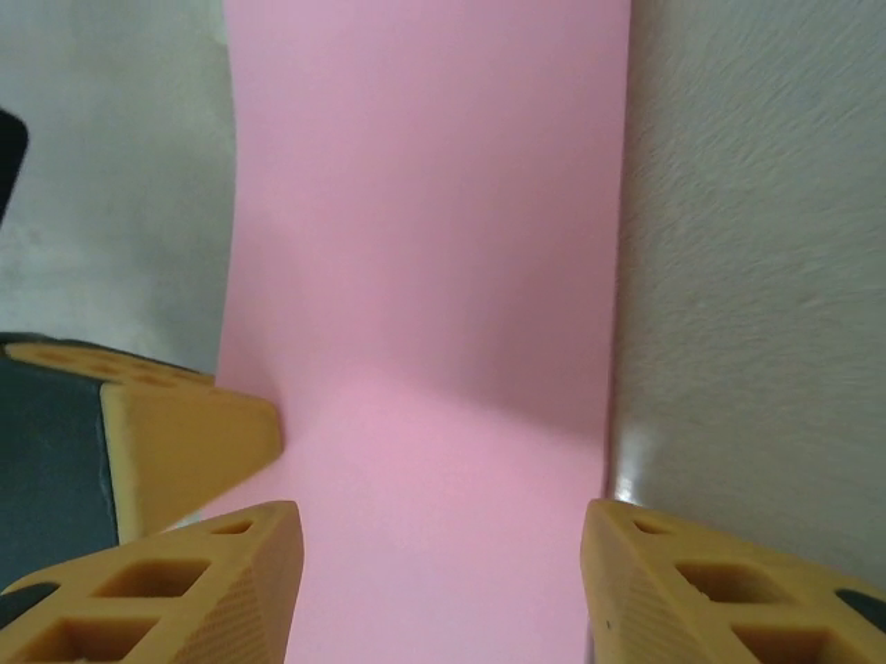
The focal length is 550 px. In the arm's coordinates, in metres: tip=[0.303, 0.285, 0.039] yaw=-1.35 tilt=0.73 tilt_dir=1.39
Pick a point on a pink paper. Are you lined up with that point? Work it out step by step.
Pink paper: pixel (429, 277)
Where the gripper would land if lowered straight down: (527, 469)
Gap right in the picture ≈ -0.025 m
Gap up in the picture ≈ 0.038 m
Picture right, in the arm's axes = (cos(yaw), sin(yaw)) = (cos(-1.35), sin(-1.35)) = (0.219, -0.976)
Picture up, in the arm's axes = (-sin(yaw), cos(yaw)) = (0.976, 0.219)
Move = gap right × picture right + gap up × picture up = -0.025 × (0.219, -0.976) + 0.038 × (0.976, 0.219) = (0.032, 0.033) m
New position = tip + move = (0.303, 0.285) + (0.032, 0.033) = (0.335, 0.318) m
Distance to move = √(0.032² + 0.033²) = 0.046 m
Lined up (within 0.02 m)? 0.046 ≥ 0.02, so no
